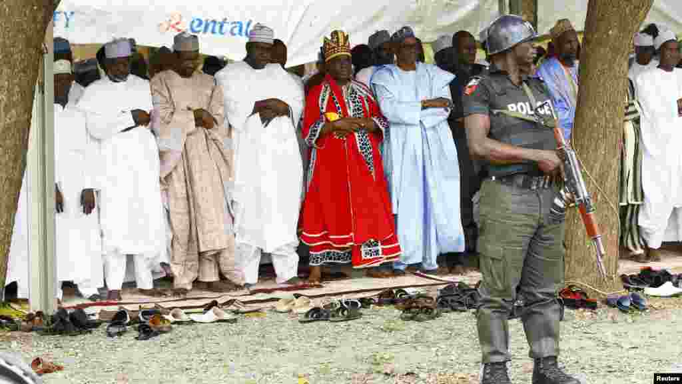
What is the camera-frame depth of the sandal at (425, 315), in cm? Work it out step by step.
Opposite edges: (414, 317), (441, 312)
True size across the view ≈ 20.8 cm
Apparent size = √((441 − 414)² + (317 − 312)²) = 27 px
Focal length ≈ 1100 px
Distance from the camera = focal length × true size / apparent size = 1100 × 20.8 / 27 = 847.4 cm
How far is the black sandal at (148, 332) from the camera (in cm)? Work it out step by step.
Opposite edges: (136, 331), (159, 331)
True size across the view ≈ 16.4 cm
Apparent size = 159 − 136 = 23 px
Distance from the camera = focal length × true size / apparent size = 1100 × 16.4 / 23 = 784.3 cm
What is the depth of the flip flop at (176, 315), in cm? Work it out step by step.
Opposite edges: (165, 316), (189, 315)
True size across the view ≈ 18.2 cm
Apparent size = √((189 − 165)² + (316 − 315)²) = 24 px
Distance from the camera = focal length × true size / apparent size = 1100 × 18.2 / 24 = 834.2 cm
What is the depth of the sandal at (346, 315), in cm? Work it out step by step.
Opposite edges: (330, 318), (362, 314)
True size across the view ≈ 24.3 cm
Apparent size = √((362 − 330)² + (318 − 314)²) = 32 px
Distance from the camera = focal length × true size / apparent size = 1100 × 24.3 / 32 = 835.3 cm
